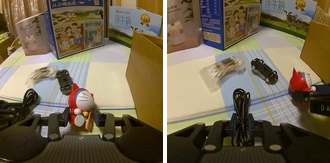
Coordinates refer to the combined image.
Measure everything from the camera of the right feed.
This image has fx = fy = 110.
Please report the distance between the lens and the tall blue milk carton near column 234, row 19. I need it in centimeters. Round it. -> About 27 cm from the camera.
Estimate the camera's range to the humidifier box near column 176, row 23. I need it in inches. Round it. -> Roughly 9 in.
